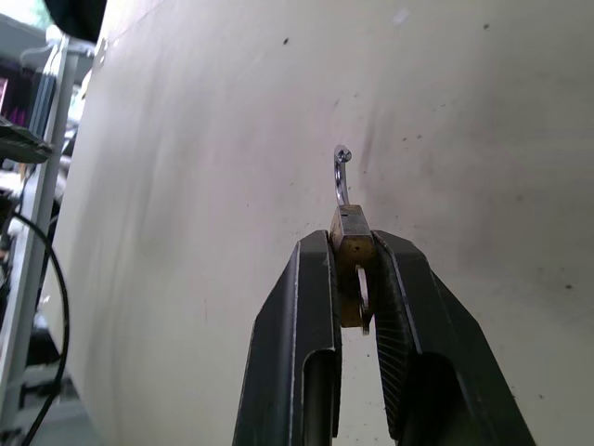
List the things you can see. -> I can see a small brass padlock with a metal shackle, black gripper jaws, a pale speckled surface, a black cable and a metal frame.
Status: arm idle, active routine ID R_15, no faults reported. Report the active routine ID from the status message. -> The active routine ID is R_15.
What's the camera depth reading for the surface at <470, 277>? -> 9.8cm
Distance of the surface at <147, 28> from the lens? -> 35.0cm
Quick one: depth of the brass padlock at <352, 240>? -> 8.5cm
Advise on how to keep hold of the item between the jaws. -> Grip its body firmly and steadily.
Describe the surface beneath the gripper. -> It is a pale, off-white surface with scattered dark specks and scuffs.
